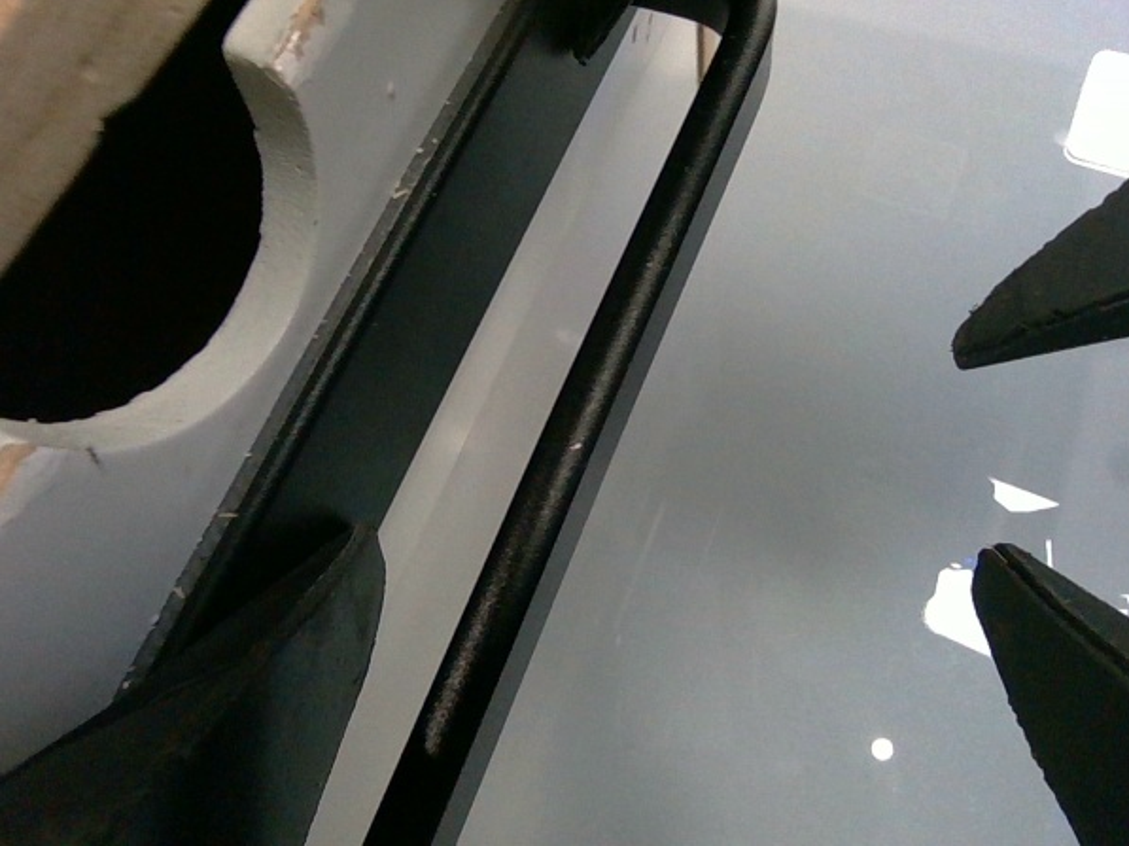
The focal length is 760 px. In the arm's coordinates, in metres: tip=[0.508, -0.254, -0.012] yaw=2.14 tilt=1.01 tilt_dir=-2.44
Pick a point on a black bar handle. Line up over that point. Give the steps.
Black bar handle: pixel (625, 343)
Where the gripper would land: (716, 688)
Error right in the picture ≈ -0.002 m
Error up in the picture ≈ 0.020 m
Picture right, in the arm's axes = (cos(yaw), sin(yaw)) = (cos(2.14), sin(2.14)) = (-0.539, 0.842)
Picture up, in the arm's axes = (-sin(yaw), cos(yaw)) = (-0.842, -0.539)
Move = error right · picture right + error up · picture up = -0.002 · (-0.539, 0.842) + 0.020 · (-0.842, -0.539) = (-0.016, -0.012) m
New position = tip + move = (0.508, -0.254) + (-0.016, -0.012) = (0.492, -0.266) m
Distance to move = √((-0.016)² + (-0.012)²) = 0.02000 m
Already lined up (within 0.02 m)? 0.02000 ≥ 0.02, so no
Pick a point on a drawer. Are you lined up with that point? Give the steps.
Drawer: pixel (362, 127)
Where the gripper would land: (716, 688)
Error right in the picture ≈ -0.030 m
Error up in the picture ≈ 0.039 m
Picture right, in the arm's axes = (cos(yaw), sin(yaw)) = (cos(2.14), sin(2.14)) = (-0.539, 0.842)
Picture up, in the arm's axes = (-sin(yaw), cos(yaw)) = (-0.842, -0.539)
Move = error right · picture right + error up · picture up = -0.030 · (-0.539, 0.842) + 0.039 · (-0.842, -0.539) = (-0.017, -0.046) m
New position = tip + move = (0.508, -0.254) + (-0.017, -0.046) = (0.491, -0.300) m
Distance to move = √((-0.017)² + (-0.046)²) = 0.049 m
Lined up (within 0.02 m)? 0.049 ≥ 0.02, so no
